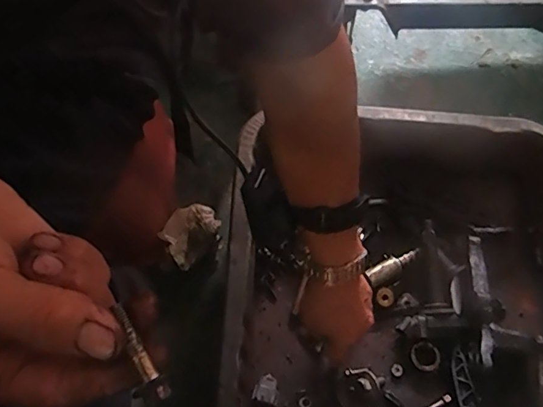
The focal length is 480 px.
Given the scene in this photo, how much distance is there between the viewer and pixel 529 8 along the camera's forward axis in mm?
757

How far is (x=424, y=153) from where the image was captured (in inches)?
25.46

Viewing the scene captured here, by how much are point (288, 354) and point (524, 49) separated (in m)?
0.678

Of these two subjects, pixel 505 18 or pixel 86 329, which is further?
pixel 505 18

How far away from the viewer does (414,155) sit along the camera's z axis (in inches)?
25.52

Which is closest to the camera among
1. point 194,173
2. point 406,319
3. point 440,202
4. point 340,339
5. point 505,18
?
point 340,339

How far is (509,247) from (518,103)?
27.9cm

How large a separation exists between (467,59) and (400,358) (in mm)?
537

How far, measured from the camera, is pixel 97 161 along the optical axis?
33.8 cm

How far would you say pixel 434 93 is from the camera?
789 mm

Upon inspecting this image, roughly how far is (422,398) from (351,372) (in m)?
0.089

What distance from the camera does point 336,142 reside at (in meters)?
0.344

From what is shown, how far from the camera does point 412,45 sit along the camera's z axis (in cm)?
82.1

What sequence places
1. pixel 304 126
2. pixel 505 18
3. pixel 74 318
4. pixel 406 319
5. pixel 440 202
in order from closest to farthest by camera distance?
pixel 74 318
pixel 304 126
pixel 406 319
pixel 440 202
pixel 505 18

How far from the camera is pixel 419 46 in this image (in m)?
0.819

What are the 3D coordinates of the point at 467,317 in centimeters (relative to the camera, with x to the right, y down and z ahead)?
(24.0, 14.0, 56.2)

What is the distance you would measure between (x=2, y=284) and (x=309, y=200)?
0.824ft

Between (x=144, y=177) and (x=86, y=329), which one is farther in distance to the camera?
(x=144, y=177)

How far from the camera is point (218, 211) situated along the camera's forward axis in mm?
679

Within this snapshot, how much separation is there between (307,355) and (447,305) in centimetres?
18.3

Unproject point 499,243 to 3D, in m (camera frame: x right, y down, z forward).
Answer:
(0.329, 0.057, 0.661)

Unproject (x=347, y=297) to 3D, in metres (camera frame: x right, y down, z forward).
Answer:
(0.078, 0.096, 0.479)

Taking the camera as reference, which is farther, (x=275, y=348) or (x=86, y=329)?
(x=275, y=348)
